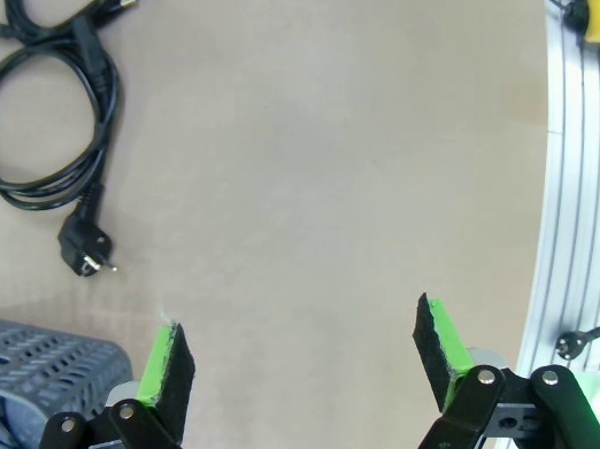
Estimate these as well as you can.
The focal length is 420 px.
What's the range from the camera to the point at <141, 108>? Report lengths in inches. Maybe 11.3 in.
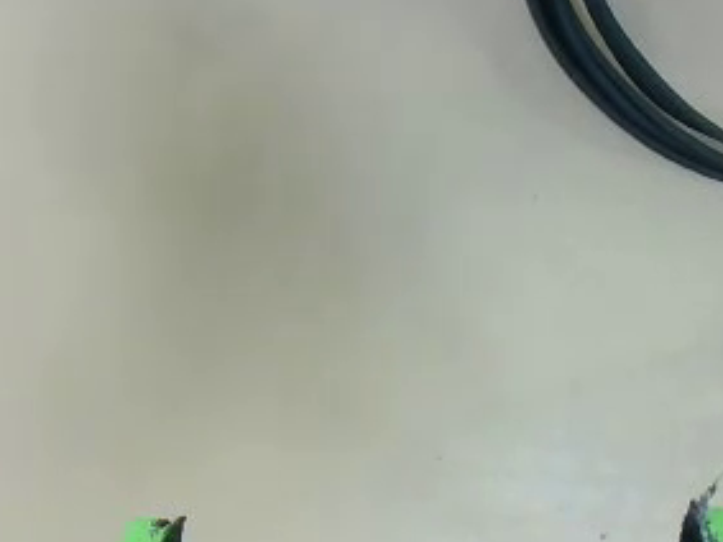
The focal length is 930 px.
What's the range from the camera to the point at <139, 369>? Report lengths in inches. Maybe 12.7 in.
